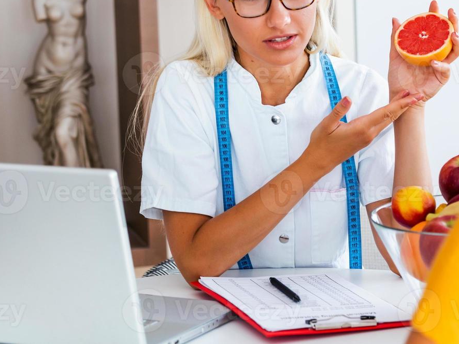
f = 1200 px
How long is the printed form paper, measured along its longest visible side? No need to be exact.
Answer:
27cm end to end.
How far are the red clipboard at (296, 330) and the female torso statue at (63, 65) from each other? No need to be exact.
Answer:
My estimate is 129cm.
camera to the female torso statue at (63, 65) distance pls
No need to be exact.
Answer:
258cm.
